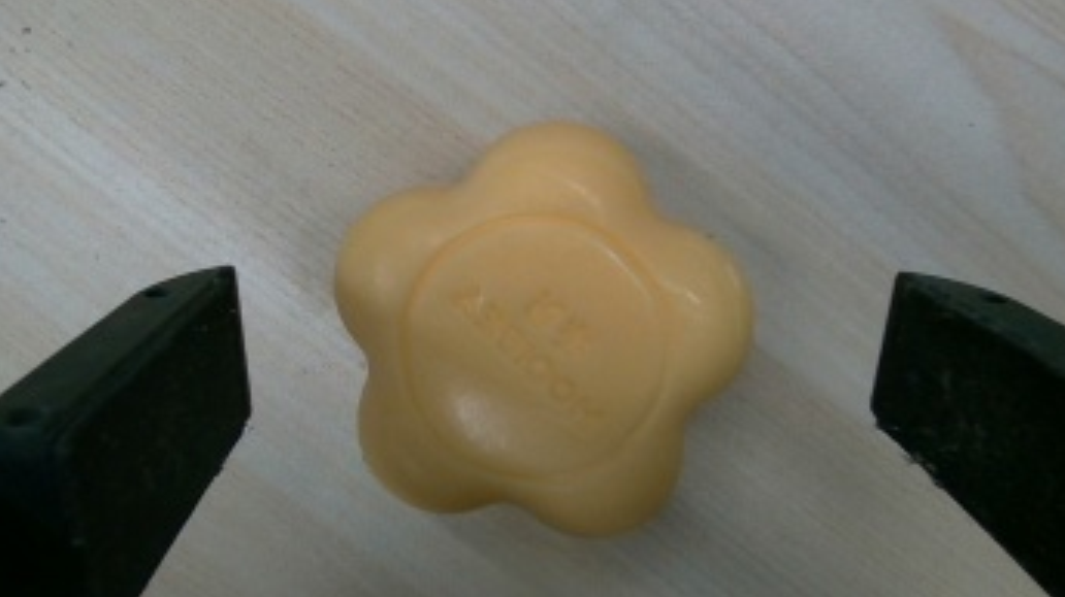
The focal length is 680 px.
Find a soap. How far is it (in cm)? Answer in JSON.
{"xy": [546, 310], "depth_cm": 9.6}
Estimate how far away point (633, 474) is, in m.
0.097
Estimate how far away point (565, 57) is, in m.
0.129
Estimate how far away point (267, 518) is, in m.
0.136
